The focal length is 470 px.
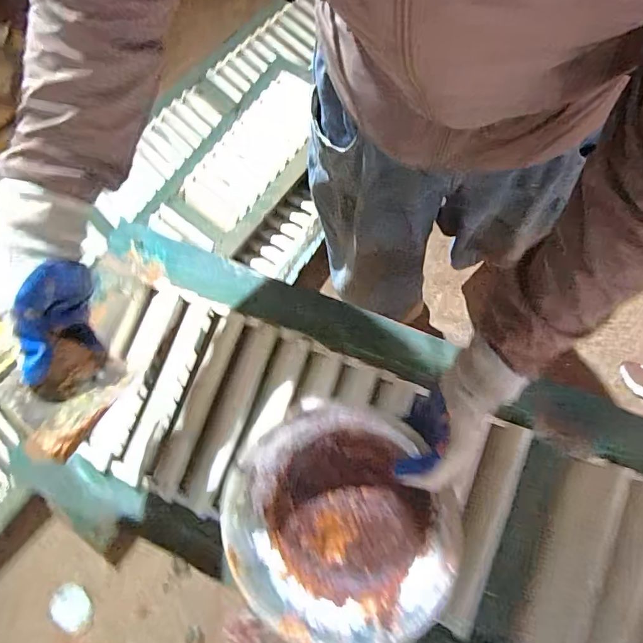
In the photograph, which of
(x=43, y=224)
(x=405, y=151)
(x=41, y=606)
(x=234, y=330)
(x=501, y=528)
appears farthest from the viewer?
(x=41, y=606)

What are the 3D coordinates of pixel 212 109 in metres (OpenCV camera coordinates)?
(-0.323, -0.629, 1.398)

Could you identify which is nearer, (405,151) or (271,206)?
(405,151)

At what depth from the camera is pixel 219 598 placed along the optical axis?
1.15 meters

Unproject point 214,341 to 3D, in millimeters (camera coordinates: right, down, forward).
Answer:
(-126, 24, 554)

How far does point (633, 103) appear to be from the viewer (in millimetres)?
277

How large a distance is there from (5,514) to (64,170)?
1138 millimetres

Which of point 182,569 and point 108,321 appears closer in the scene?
point 108,321

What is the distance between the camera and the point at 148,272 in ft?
1.90

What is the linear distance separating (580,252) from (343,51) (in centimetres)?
25.9

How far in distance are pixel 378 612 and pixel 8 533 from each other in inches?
47.81

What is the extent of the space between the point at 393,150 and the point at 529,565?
443 millimetres

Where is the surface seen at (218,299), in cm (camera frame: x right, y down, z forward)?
(-12.1, -2.6, 55.5)

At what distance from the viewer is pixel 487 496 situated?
487mm

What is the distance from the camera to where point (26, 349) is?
14.58 inches

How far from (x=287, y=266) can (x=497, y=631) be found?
959mm

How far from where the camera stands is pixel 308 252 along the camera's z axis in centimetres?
125.7

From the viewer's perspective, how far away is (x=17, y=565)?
118.6 centimetres

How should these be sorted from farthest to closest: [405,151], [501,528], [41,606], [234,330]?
[41,606] → [234,330] → [501,528] → [405,151]

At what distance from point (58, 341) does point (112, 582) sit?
1054 millimetres

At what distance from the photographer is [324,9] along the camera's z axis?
0.41m

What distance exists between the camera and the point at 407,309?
3.498ft

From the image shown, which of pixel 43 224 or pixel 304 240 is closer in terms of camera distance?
pixel 43 224
